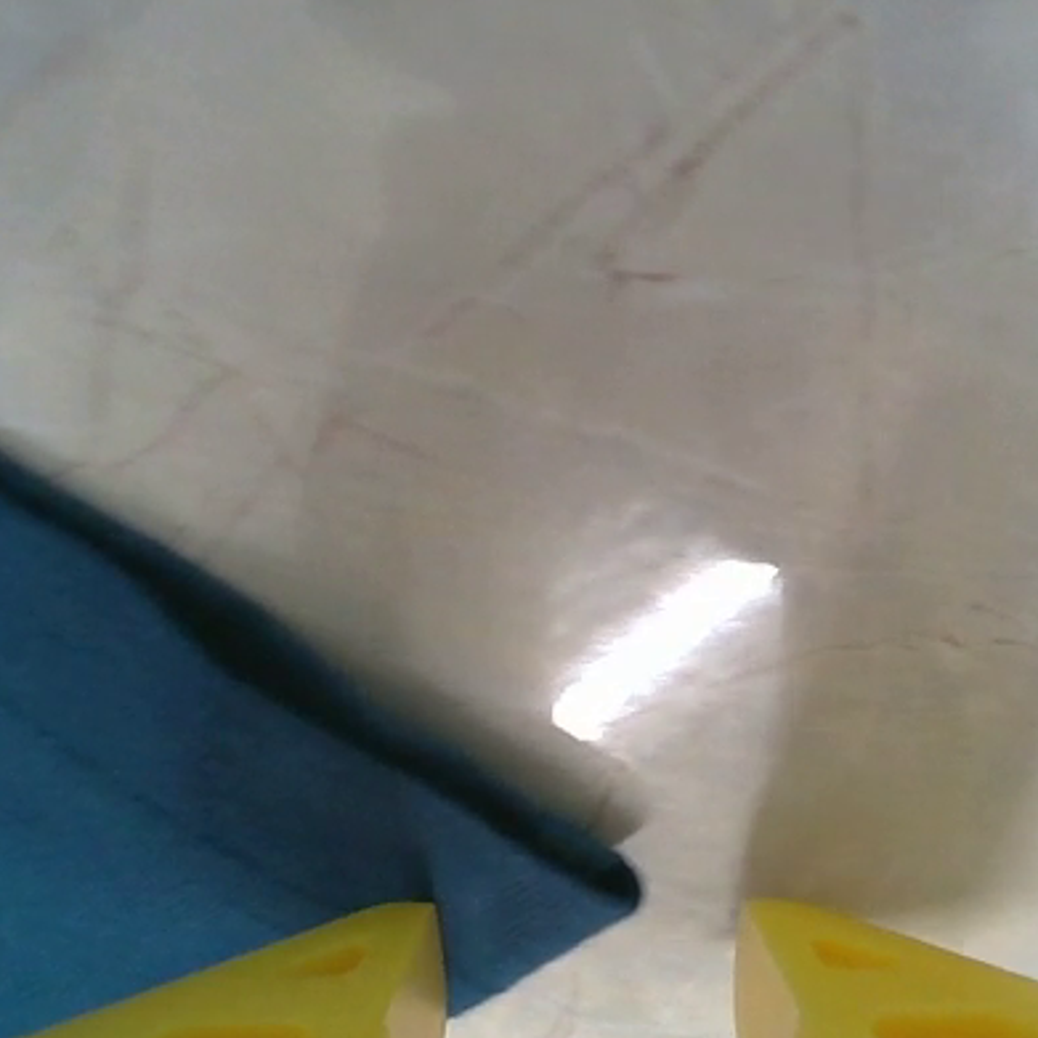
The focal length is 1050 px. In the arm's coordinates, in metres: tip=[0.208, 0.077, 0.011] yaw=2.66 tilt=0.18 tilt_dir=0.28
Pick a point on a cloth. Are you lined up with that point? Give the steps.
Cloth: at (46, 776)
Spot straight below the gripper: (587, 944)
Gap right in the image ≈ -0.047 m
Gap up in the image ≈ 0.016 m
Image right, in the arm's axes = (cos(yaw), sin(yaw)) = (cos(2.66), sin(2.66)) = (-0.886, 0.463)
Image up, in the arm's axes = (-sin(yaw), cos(yaw)) = (-0.463, -0.886)
Move = gap right × image right + gap up × image up = -0.047 × (-0.886, 0.463) + 0.016 × (-0.463, -0.886) = (0.034, -0.036) m
Target = tip + move = (0.208, 0.077) + (0.034, -0.036) = (0.242, 0.041) m
Distance to move = √(0.034² + (-0.036)²) = 0.050 m
Lined up (within 0.02 m)? 0.050 ≥ 0.02, so no
